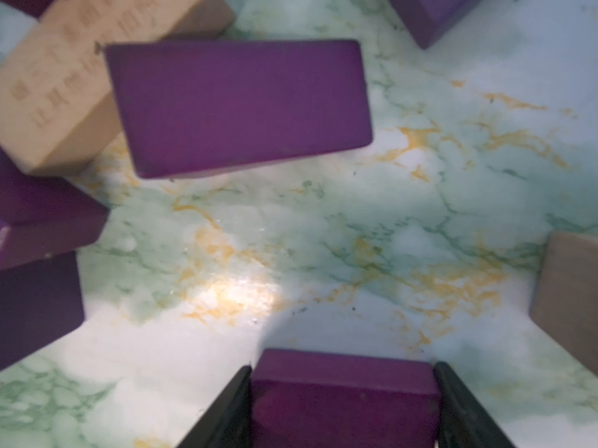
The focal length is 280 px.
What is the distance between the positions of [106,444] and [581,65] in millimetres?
212

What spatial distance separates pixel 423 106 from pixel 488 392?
97 millimetres

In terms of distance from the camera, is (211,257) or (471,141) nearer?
(471,141)

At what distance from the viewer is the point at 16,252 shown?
83 mm

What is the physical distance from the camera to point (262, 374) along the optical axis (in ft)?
0.286

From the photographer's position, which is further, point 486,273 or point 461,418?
point 486,273

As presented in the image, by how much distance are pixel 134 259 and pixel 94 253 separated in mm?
14

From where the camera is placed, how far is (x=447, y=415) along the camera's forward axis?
0.073 meters

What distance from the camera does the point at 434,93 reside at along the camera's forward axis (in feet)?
0.266

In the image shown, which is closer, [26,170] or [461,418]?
[461,418]

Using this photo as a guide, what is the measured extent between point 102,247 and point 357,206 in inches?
3.60

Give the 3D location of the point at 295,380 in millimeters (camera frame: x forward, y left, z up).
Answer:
(84, 0, -44)

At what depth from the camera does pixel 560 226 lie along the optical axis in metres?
0.080

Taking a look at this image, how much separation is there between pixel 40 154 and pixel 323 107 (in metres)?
0.083

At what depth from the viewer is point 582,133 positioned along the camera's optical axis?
7.5 cm

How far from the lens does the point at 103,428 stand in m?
0.122

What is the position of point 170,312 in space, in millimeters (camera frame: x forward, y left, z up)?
(109, 46, -30)

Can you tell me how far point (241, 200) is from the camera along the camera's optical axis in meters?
0.097

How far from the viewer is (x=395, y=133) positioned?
8.5 cm

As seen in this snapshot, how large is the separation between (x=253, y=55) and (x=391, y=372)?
97mm

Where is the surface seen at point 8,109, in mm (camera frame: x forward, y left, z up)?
(90, 81, 30)
